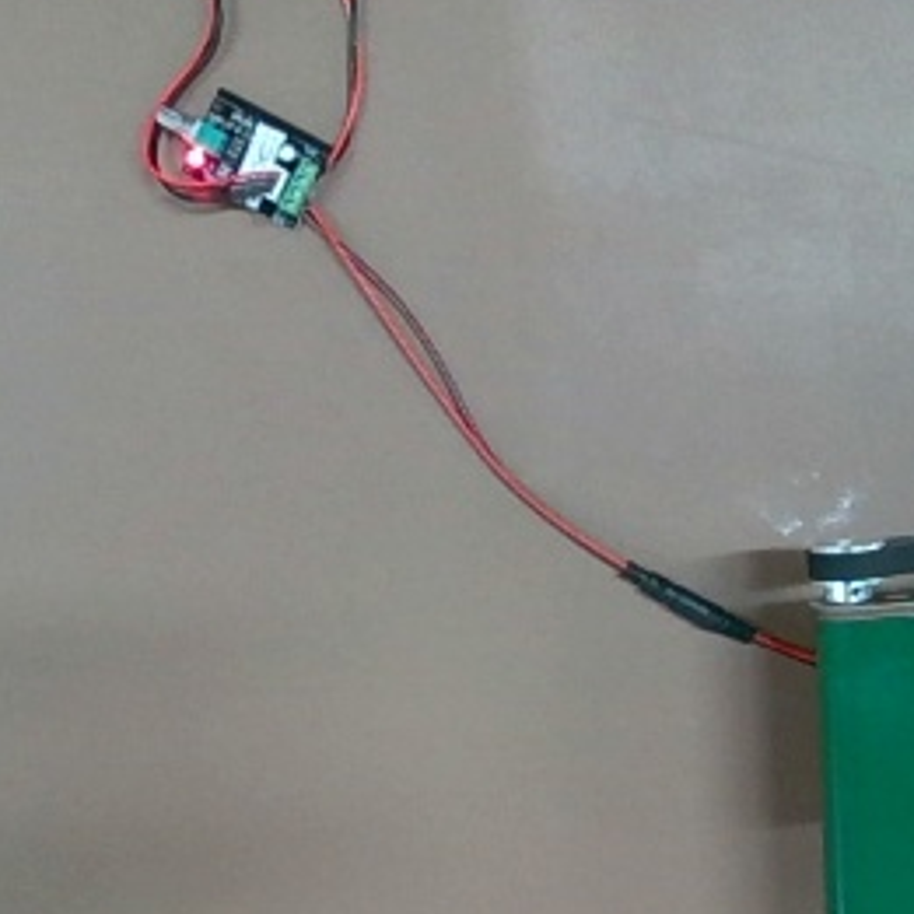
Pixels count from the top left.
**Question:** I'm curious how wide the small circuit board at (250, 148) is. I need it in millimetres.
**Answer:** 34

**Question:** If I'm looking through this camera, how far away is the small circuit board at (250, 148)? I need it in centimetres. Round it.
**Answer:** 52

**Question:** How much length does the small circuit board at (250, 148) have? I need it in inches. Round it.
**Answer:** 2

